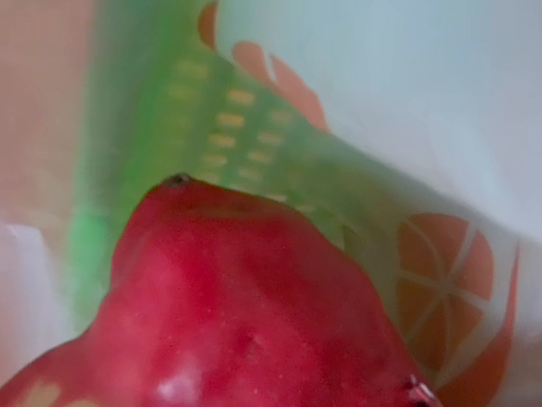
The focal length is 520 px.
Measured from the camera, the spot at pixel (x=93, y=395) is 9 cm away.
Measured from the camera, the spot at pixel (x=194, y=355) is 9 cm away.
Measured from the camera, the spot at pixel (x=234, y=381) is 9 cm away.
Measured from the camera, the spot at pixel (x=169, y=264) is 10 cm away.
